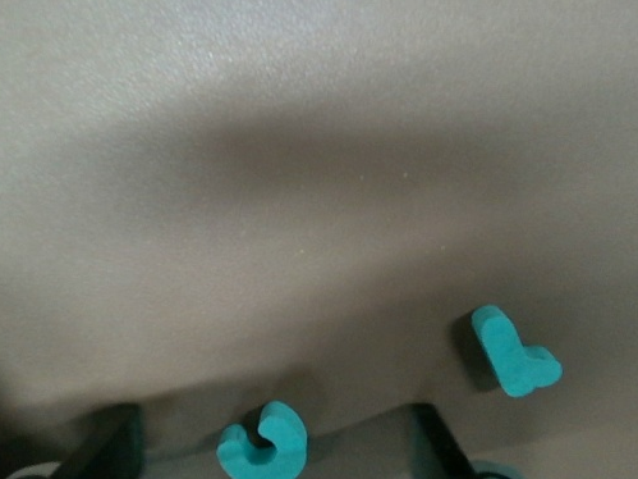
The actual distance between the point at (x=261, y=268) and the point at (x=590, y=288) is close to 9 cm.
The direct distance between the point at (x=335, y=415) and the point at (x=67, y=117) works out to 11 cm.
The depth of the point at (x=62, y=398) is 14 cm.
The straight-line distance between the point at (x=62, y=398) and the point at (x=523, y=170) is 14 cm.
By my estimate, the point at (x=523, y=170) is 13 cm from the camera.
The point at (x=261, y=268) has a depth from the camera of 13 cm.
In camera coordinates, the point at (x=67, y=117) has a depth of 12 cm.
